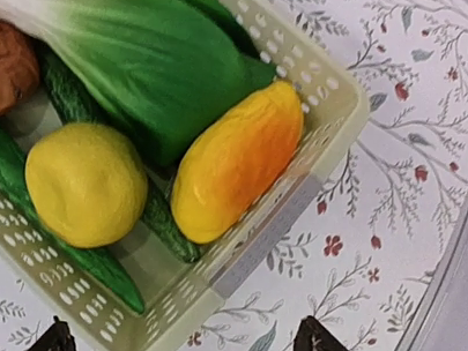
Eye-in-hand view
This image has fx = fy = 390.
Which half of the picture (right or left) would you mask so that the lemon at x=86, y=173 disappears?
Answer:
left
Which half of the photo, left or right, would you crop off to keep the lemon?
Answer:
right
